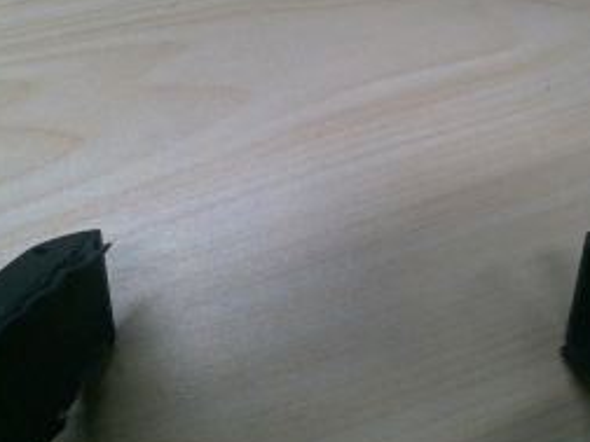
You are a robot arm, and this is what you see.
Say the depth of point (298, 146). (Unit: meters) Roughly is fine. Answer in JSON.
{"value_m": 0.13}
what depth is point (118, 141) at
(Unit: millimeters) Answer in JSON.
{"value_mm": 126}
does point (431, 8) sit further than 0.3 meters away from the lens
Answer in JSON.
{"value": false}
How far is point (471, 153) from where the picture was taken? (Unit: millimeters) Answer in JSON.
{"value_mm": 125}
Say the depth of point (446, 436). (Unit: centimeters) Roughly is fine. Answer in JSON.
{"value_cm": 9}
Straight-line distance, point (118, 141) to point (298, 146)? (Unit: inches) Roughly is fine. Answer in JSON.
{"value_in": 2}
